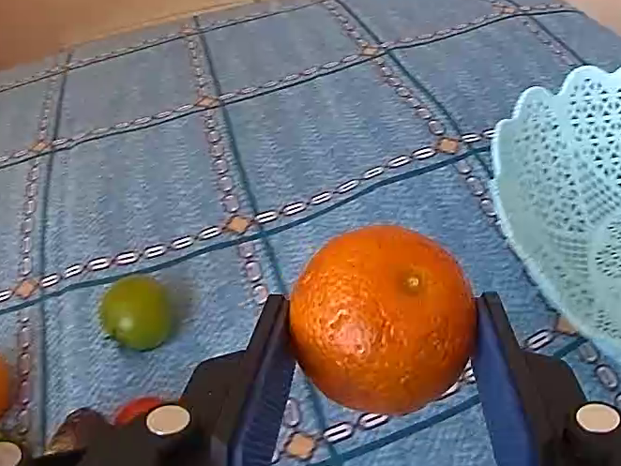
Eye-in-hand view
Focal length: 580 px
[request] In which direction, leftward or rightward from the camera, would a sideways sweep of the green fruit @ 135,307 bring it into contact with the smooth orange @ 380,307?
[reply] rightward
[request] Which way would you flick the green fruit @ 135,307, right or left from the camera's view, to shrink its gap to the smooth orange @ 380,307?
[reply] right
